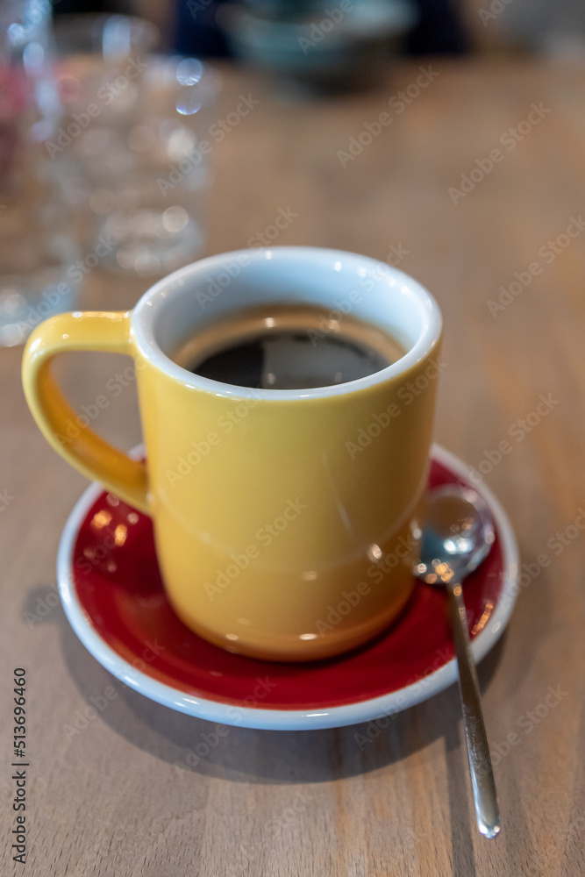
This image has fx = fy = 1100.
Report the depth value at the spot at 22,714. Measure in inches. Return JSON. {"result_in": 11.9}
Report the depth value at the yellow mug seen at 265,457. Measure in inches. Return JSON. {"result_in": 10.8}
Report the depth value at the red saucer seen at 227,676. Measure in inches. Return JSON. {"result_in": 11.8}
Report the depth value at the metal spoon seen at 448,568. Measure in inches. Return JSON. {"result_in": 12.9}
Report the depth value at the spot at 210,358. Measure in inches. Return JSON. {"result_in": 12.8}
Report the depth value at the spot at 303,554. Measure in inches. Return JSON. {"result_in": 11.4}
